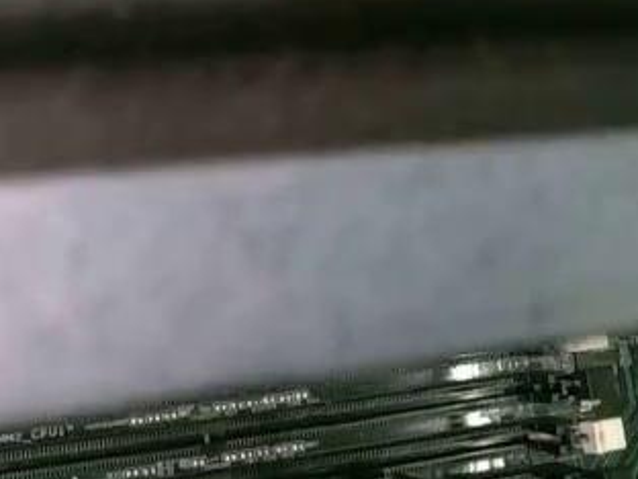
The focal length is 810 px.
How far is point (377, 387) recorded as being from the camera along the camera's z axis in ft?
0.579

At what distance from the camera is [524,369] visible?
0.592 feet

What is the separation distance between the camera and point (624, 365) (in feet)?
0.625

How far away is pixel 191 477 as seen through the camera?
0.546ft

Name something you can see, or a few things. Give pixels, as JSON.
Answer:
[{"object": "case", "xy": [285, 269]}]

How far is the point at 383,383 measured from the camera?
0.580ft

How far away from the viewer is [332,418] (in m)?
0.173

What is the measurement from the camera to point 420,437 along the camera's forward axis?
0.176 metres
